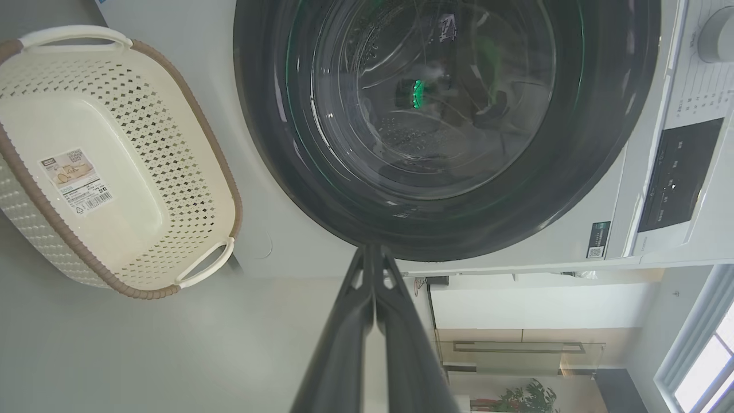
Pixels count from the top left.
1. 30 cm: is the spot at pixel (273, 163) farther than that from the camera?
yes
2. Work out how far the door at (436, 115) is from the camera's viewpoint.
It's roughly 41.4 cm from the lens.
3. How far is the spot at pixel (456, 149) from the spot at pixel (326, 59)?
Approximately 22.3 cm.
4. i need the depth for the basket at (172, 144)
Its depth is about 40.3 cm.
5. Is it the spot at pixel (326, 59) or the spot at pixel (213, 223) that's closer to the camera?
The spot at pixel (326, 59), by the look of it.
